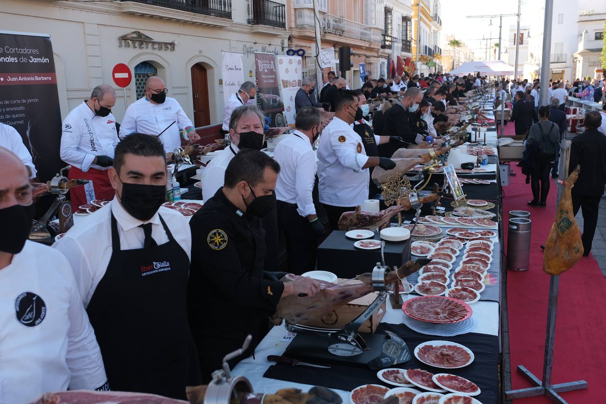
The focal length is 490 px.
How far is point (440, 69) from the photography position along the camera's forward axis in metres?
64.0

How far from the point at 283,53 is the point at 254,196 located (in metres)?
18.4

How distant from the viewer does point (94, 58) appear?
35.9 ft

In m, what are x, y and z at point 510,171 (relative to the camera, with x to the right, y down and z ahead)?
(3.79, -0.56, 9.04)

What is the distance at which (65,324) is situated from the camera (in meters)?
1.55

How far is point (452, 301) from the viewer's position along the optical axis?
9.61 ft

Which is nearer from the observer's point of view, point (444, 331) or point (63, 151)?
point (444, 331)

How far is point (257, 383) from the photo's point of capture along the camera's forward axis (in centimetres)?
226

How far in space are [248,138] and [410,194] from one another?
4.56ft

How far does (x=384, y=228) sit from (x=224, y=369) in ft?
8.30

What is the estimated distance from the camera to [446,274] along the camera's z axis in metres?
3.47

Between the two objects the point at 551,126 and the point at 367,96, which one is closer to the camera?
the point at 551,126

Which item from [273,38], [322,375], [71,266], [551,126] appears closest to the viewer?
[71,266]

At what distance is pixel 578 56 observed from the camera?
1981 inches

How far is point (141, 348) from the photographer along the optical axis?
1896 mm

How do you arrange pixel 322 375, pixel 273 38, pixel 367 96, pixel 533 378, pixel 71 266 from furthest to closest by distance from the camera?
1. pixel 273 38
2. pixel 367 96
3. pixel 533 378
4. pixel 322 375
5. pixel 71 266

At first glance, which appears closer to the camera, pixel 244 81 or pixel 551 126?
pixel 551 126

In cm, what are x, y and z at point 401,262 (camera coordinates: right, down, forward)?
(63, 38, 314)

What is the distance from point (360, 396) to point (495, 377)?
2.21ft

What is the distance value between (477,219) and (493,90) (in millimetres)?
30040

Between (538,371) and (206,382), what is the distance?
2.64m

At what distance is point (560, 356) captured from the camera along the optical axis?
388 cm

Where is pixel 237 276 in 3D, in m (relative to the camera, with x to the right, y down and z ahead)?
(-0.31, 0.35, 2.31)
